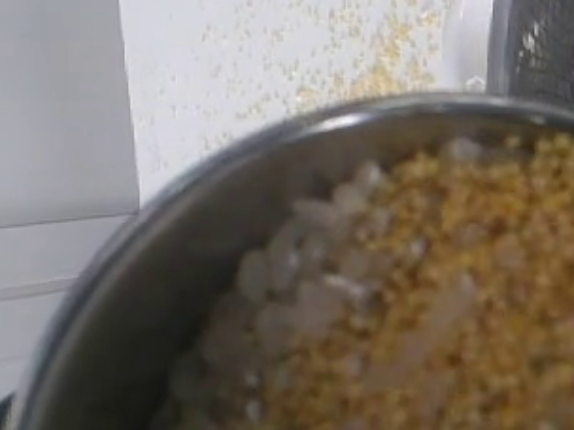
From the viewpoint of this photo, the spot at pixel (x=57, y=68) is 97.6 centimetres away.
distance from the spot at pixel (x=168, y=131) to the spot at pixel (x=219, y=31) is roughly 7.9 centimetres
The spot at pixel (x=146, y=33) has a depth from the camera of 51.1 centimetres.
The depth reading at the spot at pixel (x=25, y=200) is 95.3 centimetres.
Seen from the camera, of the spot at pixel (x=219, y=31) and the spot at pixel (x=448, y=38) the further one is the spot at pixel (x=219, y=31).
